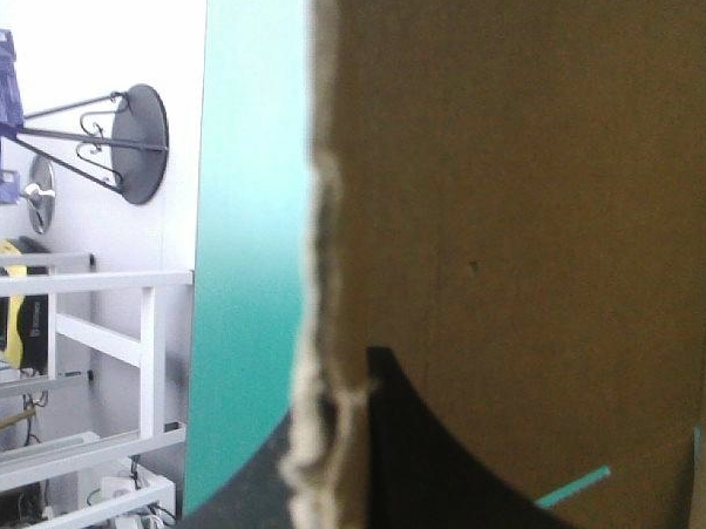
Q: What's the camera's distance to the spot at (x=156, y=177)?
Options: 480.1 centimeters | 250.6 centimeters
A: 250.6 centimeters
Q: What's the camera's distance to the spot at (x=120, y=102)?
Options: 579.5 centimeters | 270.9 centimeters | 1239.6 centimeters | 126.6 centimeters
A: 270.9 centimeters
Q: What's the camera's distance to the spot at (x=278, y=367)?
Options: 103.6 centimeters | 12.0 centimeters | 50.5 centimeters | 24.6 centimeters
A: 50.5 centimeters
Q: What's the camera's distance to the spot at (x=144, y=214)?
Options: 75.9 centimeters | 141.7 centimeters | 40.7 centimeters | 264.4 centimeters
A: 264.4 centimeters
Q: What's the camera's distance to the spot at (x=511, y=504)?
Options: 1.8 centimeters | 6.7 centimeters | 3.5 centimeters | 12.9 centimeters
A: 6.7 centimeters
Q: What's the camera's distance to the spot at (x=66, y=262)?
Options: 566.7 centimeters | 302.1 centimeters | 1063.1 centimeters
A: 302.1 centimeters
